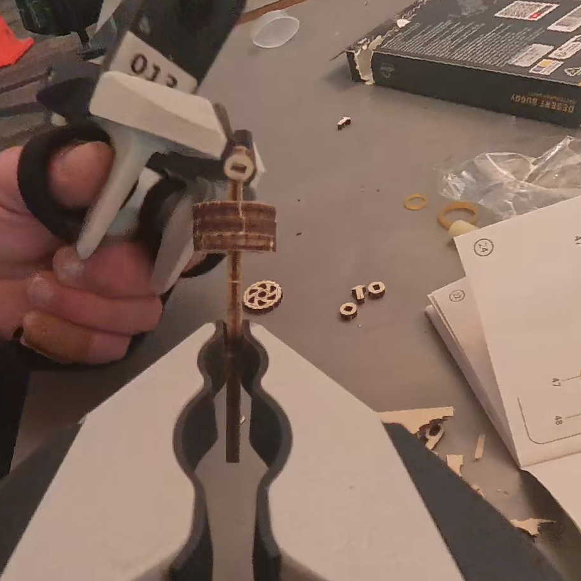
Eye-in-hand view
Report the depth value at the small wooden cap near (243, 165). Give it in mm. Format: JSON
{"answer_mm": 137}
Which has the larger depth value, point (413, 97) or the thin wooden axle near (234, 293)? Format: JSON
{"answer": "point (413, 97)"}
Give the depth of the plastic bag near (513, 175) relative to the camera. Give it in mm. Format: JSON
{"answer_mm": 305}
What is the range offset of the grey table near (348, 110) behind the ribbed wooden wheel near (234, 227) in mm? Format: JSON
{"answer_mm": 283}
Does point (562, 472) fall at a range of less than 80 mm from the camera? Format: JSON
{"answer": false}
